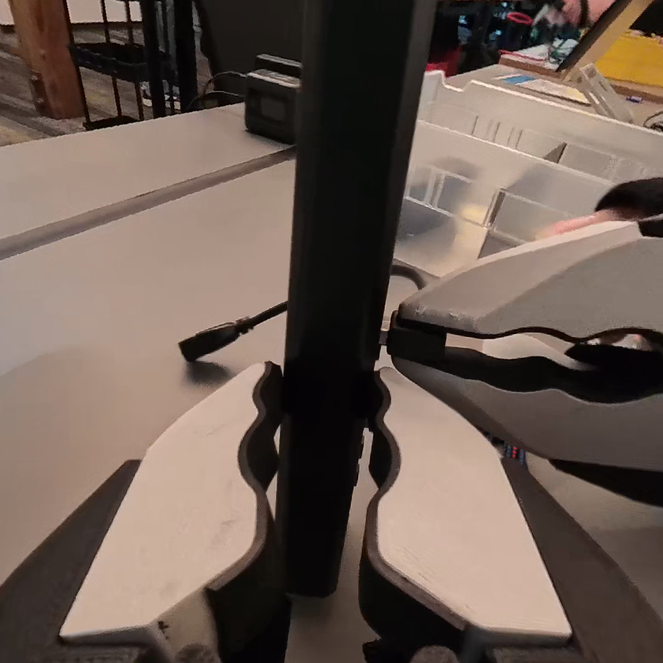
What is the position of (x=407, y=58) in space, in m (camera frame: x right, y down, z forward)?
(0.014, -0.049, 0.096)

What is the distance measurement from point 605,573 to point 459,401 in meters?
0.06

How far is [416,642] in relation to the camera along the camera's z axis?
63mm

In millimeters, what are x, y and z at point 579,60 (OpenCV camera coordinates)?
(438, -465, 920)

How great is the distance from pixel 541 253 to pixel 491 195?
0.23m

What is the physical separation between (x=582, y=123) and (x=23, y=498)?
0.52 meters

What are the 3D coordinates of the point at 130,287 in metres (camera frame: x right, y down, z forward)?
(-0.131, -0.025, 0.309)

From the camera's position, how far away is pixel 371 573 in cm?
6.8

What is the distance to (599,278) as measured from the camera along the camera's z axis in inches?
4.34

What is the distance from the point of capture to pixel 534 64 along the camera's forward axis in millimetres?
1663

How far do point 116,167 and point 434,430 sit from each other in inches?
18.15

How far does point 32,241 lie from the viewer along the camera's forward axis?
0.34 meters

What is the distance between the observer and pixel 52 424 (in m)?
0.21

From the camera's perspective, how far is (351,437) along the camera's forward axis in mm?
125

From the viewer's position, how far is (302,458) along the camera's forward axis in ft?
0.42

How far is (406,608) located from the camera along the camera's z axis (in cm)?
6.2
